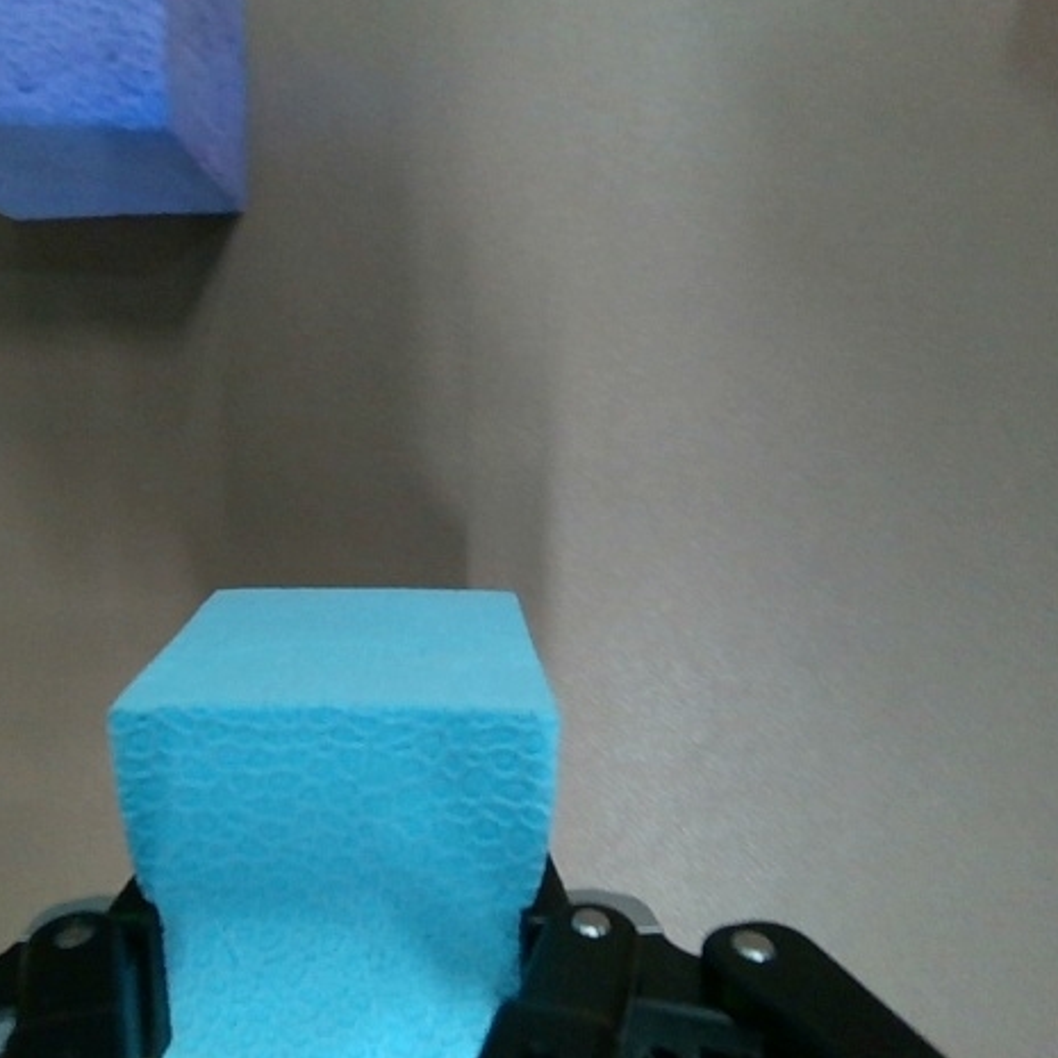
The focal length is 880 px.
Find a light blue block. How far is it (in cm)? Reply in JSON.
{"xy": [335, 754], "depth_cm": 11.1}
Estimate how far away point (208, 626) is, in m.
0.143
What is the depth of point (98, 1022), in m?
0.091
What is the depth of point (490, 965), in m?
0.117
